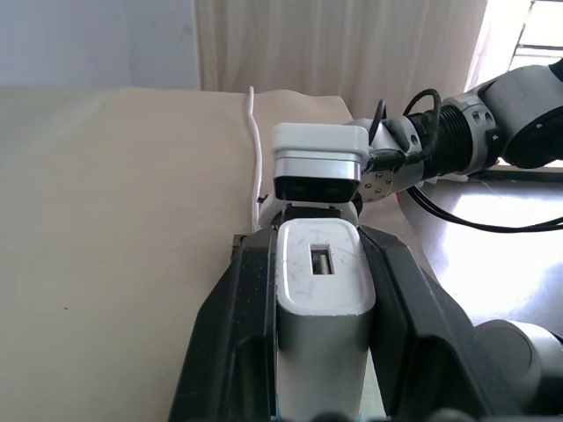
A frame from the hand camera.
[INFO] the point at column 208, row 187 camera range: 14 inches
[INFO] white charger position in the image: column 321, row 281
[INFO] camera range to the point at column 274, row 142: 6 inches
